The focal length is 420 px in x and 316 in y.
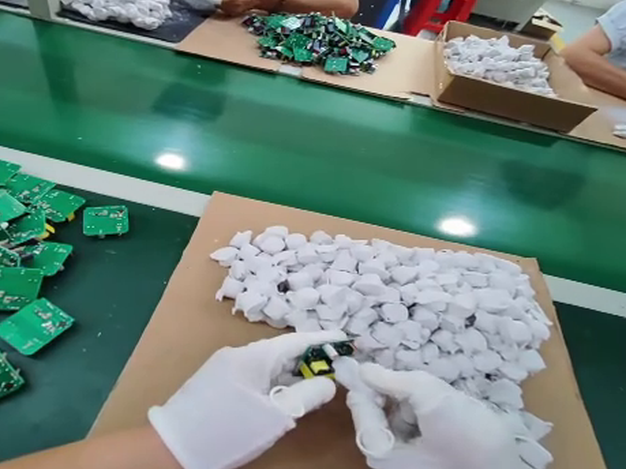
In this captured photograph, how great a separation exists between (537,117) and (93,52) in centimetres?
83.2

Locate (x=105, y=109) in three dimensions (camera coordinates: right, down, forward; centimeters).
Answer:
(-55.0, -43.5, 101.9)

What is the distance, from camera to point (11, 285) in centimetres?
32.4

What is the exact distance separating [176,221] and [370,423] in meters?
0.280

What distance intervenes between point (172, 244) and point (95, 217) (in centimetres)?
8.2

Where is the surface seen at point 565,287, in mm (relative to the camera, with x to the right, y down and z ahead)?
(283, 76, 540)

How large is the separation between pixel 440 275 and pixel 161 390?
268 millimetres

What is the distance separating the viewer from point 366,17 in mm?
2638

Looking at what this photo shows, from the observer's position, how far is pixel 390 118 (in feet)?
2.732

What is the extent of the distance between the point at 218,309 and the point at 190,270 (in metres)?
0.055

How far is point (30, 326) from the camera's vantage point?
319 mm

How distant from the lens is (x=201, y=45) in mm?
694

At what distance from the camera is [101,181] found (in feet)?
1.416

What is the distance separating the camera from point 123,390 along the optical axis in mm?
327

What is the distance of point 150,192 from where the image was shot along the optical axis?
1.449 ft

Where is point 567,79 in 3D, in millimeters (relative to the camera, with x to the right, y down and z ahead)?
(503, -411, 863)

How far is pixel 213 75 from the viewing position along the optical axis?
0.717 metres
